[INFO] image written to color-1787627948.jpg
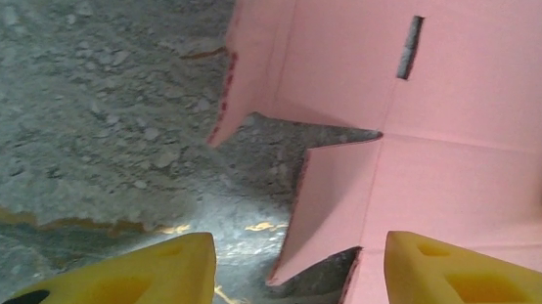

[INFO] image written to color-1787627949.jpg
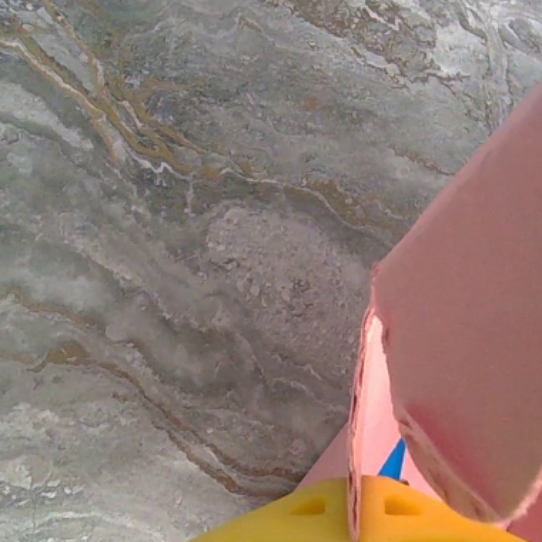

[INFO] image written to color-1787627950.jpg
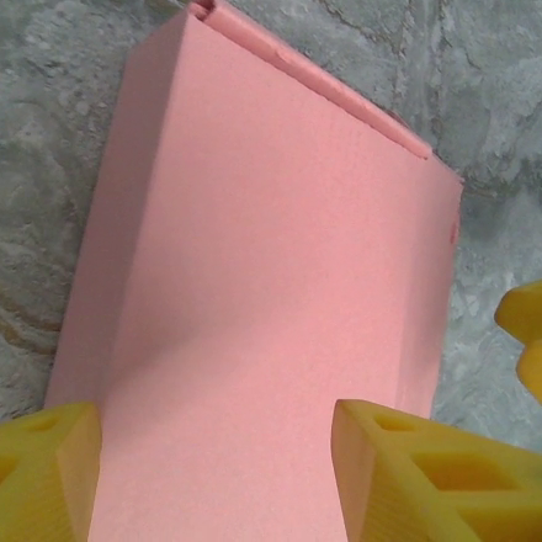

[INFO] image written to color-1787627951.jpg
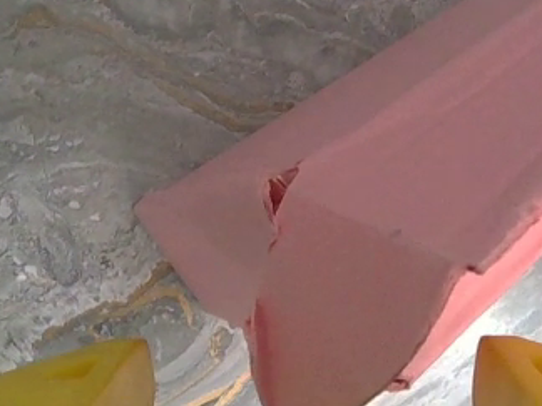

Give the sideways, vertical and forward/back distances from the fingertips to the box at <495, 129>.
2.7 cm to the right, 3.0 cm up and 1.9 cm forward to get there.
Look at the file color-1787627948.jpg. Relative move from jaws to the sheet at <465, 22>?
The fingertips need to go 5.5 cm to the right, 4.3 cm up and 5.9 cm forward.
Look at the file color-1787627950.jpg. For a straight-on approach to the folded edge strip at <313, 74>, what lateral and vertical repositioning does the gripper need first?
Shift it 2.7 cm to the right and 5.7 cm up.
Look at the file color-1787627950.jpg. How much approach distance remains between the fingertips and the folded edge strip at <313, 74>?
Looks like 7.1 cm.
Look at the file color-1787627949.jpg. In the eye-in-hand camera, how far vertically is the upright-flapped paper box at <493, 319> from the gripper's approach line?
That's 4.4 cm up, gripper frame.
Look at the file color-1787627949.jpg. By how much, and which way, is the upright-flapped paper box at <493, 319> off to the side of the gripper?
My estimate is 1.5 cm to the right.
